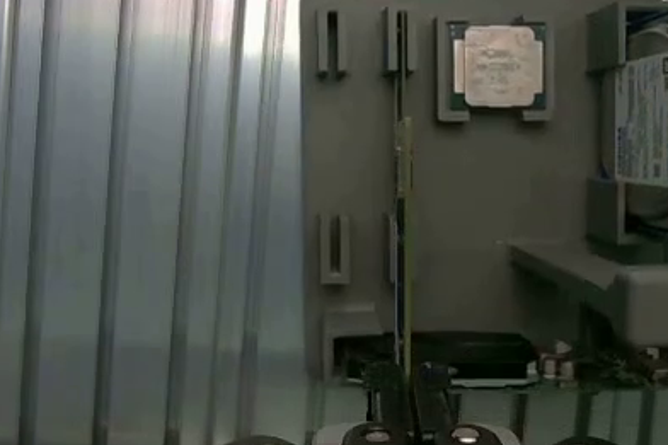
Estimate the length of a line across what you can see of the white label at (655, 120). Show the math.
Real size ≈ 6.1 cm
Edge pixels: (655, 55), (655, 184)
Size in the image = 184 - 55 = 129 px
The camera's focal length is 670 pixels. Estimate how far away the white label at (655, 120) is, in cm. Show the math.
Depth = focal length × real size / size in the image = 670 × 6.1 / 129 = 31.7 cm
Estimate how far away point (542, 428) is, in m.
0.395
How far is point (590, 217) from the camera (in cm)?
37.8
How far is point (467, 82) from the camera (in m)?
0.360
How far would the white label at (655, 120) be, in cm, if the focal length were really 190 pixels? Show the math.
Depth = focal length × real size / size in the image = 190 × 6.1 / 129 = 9.0 cm
